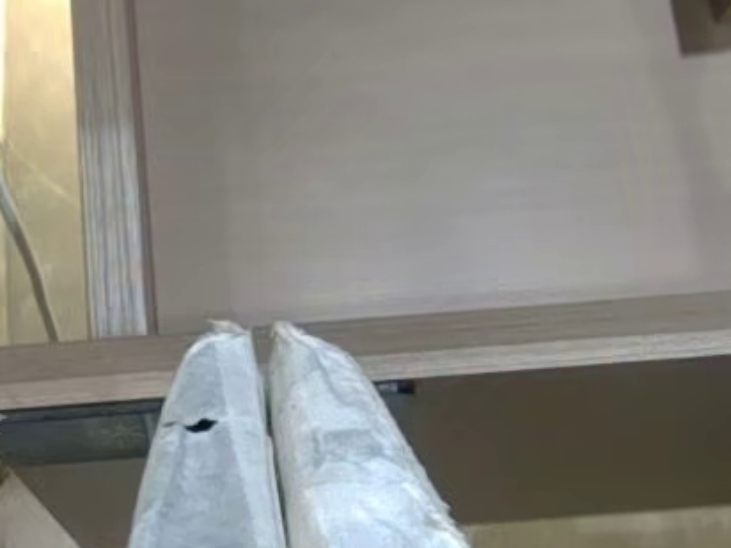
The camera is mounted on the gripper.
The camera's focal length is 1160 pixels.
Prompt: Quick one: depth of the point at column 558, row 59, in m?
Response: The camera is 0.451 m from the point at column 558, row 59.

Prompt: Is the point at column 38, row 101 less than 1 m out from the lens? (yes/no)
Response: yes

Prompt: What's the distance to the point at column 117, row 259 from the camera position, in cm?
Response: The camera is 27.8 cm from the point at column 117, row 259.

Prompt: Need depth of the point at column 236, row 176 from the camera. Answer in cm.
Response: I'd estimate 41.9 cm.

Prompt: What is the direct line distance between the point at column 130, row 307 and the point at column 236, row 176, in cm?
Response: Just about 14.8 cm.

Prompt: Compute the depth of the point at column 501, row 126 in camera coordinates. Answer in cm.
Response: 43.8 cm or so.

